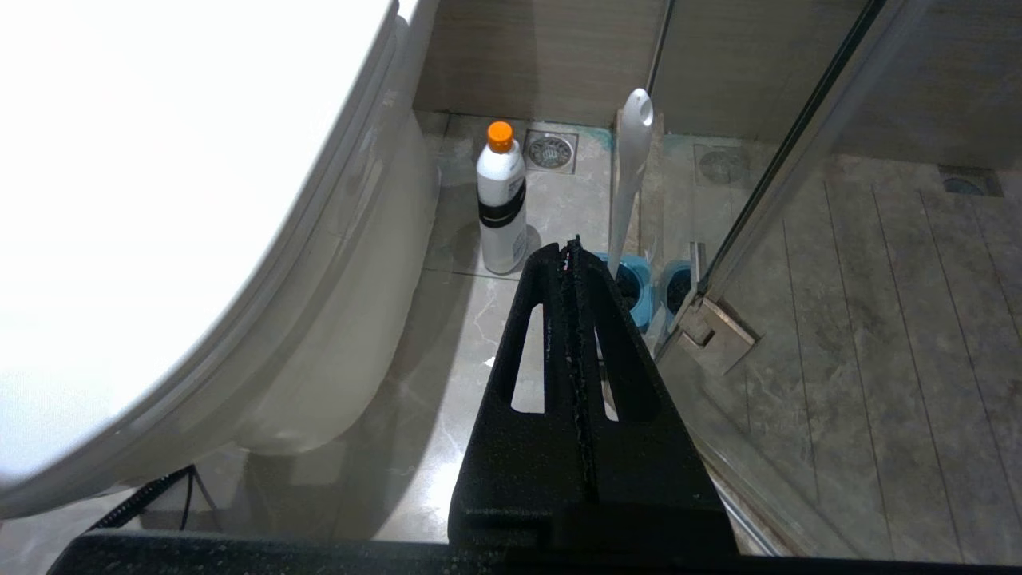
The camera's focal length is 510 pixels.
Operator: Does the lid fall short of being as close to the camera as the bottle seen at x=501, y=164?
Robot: No
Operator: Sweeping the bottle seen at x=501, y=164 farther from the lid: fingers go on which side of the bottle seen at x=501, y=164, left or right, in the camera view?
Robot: Left
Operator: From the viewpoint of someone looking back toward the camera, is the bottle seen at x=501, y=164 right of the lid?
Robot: No
